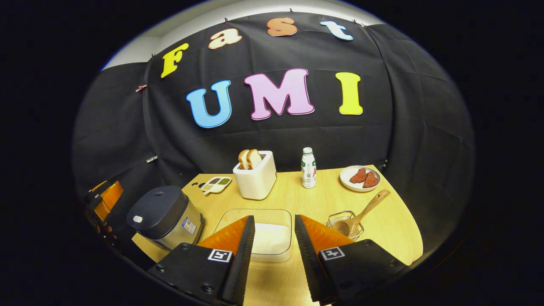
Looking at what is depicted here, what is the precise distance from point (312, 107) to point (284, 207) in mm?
605

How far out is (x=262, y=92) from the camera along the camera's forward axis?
691mm

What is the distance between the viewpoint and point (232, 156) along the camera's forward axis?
2.822ft

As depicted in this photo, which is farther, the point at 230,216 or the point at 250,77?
the point at 250,77

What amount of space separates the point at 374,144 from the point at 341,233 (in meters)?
0.78

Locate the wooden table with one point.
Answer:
(395,230)

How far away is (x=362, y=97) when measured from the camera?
641mm

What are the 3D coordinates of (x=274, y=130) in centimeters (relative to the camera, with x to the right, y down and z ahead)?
(1.2, -17.1, 77.9)

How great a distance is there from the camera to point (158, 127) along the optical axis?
2.311 feet

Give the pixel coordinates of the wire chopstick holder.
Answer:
[344,225]

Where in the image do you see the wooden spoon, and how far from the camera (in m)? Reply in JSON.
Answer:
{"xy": [361, 212], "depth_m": 0.270}

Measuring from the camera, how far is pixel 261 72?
641 millimetres

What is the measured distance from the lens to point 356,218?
27.0cm

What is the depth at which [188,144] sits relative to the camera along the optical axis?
795 mm

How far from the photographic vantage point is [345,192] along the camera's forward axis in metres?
0.51

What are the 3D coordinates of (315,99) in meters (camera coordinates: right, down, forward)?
(0.243, -0.369, 0.687)

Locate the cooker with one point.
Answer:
(163,217)

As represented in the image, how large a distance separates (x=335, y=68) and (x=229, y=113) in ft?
2.38

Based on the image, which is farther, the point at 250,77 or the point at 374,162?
the point at 374,162

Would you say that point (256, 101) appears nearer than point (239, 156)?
No

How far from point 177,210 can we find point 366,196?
670 millimetres

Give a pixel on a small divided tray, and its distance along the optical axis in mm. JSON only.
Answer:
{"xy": [215, 185], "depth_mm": 681}

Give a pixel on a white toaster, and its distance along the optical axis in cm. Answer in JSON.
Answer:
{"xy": [255, 174], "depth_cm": 50.9}
